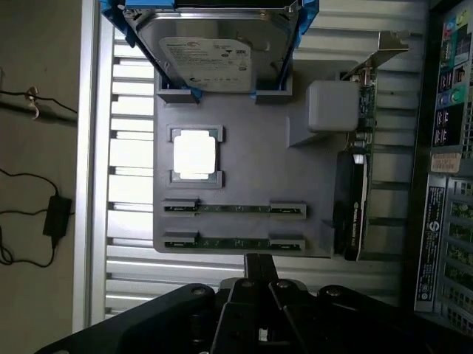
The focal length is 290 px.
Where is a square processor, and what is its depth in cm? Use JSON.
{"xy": [194, 155], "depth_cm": 29.4}
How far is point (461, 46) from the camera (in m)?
0.256
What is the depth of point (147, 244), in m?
0.327
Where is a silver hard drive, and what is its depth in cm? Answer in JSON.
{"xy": [211, 51], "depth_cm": 20.1}
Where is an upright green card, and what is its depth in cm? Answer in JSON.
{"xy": [355, 198], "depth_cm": 23.2}
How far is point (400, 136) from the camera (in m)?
0.309
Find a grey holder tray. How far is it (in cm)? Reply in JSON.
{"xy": [244, 133], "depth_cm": 30.5}
